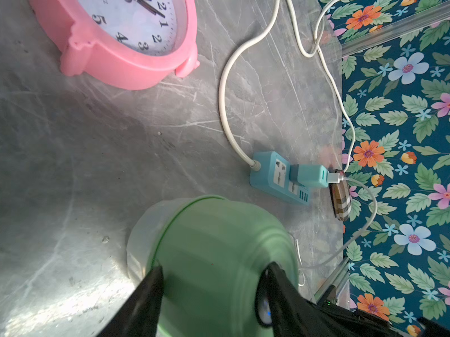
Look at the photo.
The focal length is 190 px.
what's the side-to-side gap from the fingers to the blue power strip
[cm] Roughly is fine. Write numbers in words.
Seven centimetres right

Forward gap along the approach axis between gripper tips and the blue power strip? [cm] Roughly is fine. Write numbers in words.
Sixteen centimetres

